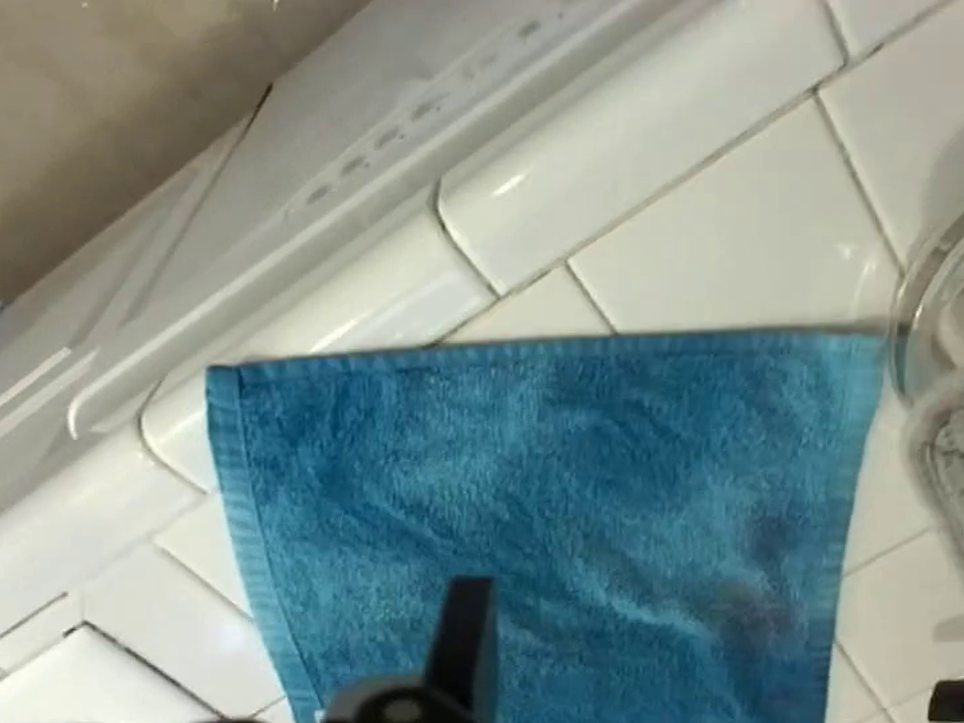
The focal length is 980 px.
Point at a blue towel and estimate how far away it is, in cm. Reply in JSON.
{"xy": [549, 498], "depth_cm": 44.5}
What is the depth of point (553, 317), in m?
0.399
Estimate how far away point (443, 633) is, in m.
0.134
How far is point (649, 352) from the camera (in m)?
0.409
